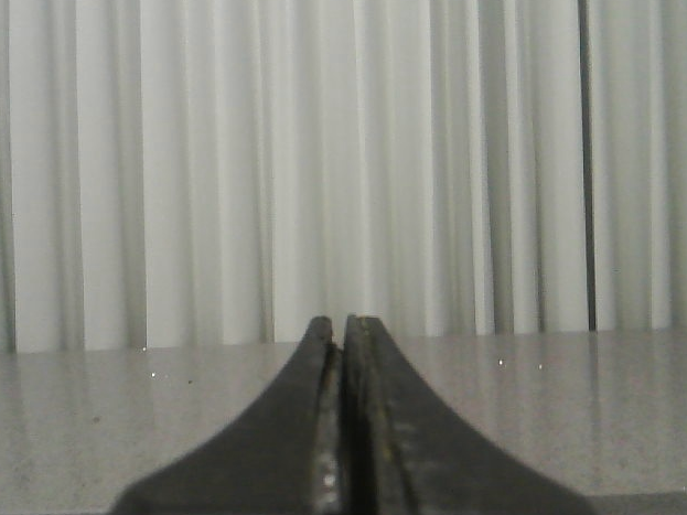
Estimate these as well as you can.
please estimate depth for the point at column 388, row 353
Approx. 10.5 centimeters.
please estimate depth for the point at column 98, row 111
Approx. 114.3 centimeters.
please estimate depth for the point at column 507, row 150
Approx. 114.1 centimeters.
